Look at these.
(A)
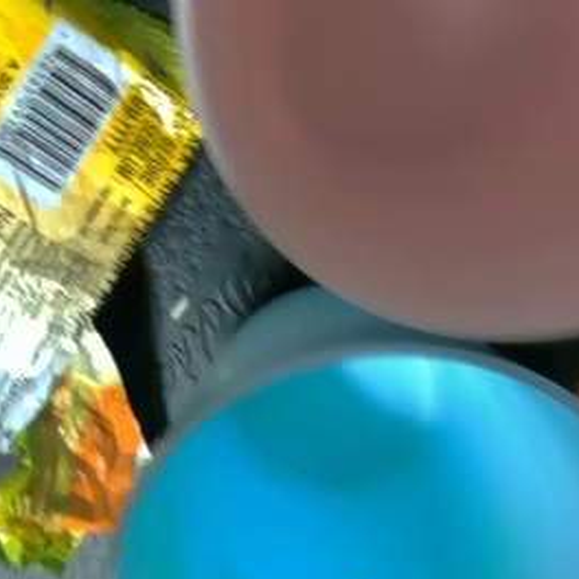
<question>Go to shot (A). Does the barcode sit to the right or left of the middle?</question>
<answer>Left.</answer>
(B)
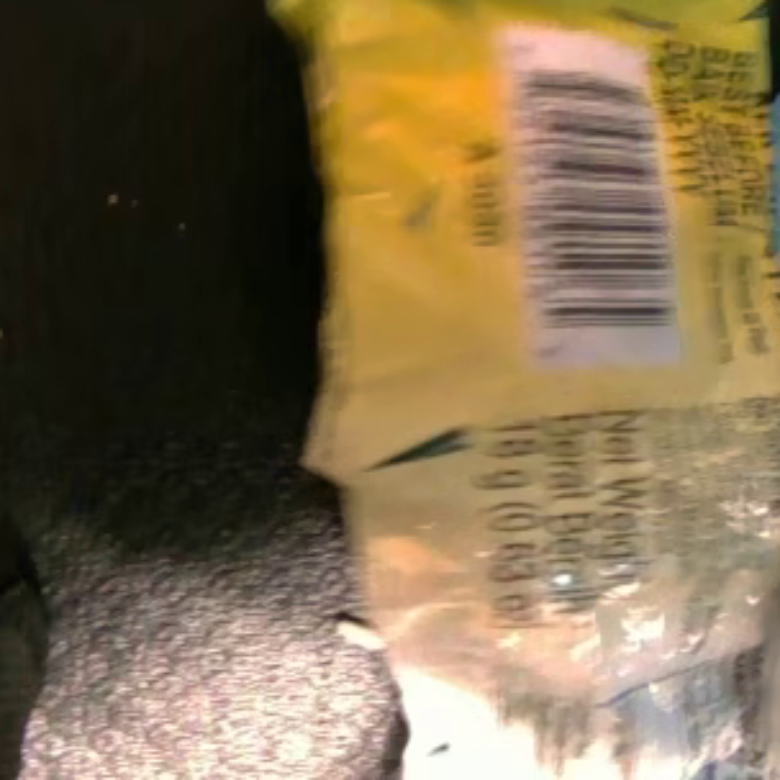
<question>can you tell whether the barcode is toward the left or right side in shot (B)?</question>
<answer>Right.</answer>
